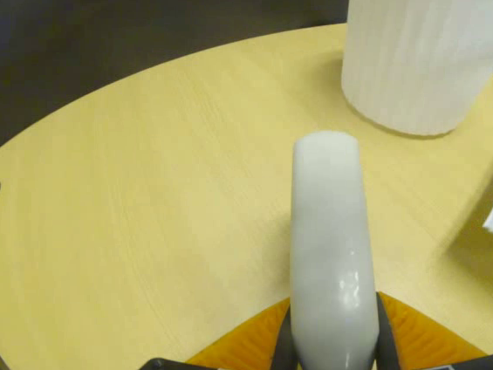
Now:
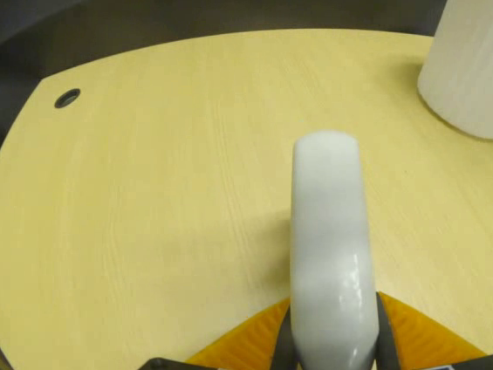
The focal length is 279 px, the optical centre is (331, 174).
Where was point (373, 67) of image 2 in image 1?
[287, 77]
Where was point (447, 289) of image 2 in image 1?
hidden
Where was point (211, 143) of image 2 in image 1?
[114, 226]
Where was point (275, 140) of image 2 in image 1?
[175, 207]
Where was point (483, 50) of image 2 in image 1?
[405, 27]
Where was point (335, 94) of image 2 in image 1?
[239, 126]
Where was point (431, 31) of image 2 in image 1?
[343, 17]
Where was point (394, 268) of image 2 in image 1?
hidden
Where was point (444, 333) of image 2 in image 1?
on the gripper
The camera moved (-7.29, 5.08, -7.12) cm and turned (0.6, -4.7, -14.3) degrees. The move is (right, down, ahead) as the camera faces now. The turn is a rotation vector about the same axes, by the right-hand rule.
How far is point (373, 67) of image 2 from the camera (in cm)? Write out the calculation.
In image 1: (287, 77)
Lens distortion: too large to triangulate
Estimated depth ≈ 47.4 cm
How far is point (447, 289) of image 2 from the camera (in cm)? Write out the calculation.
In image 1: hidden, so can't triangulate
Estimated depth ≈ 24.3 cm
